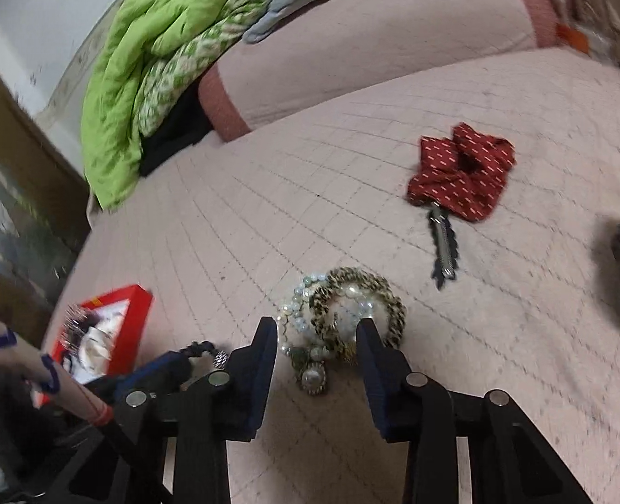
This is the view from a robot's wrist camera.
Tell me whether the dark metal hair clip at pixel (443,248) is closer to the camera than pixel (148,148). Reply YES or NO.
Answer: YES
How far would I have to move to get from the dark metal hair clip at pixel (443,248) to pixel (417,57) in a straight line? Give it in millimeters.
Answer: around 405 millimeters
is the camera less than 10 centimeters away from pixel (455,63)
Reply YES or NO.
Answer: NO
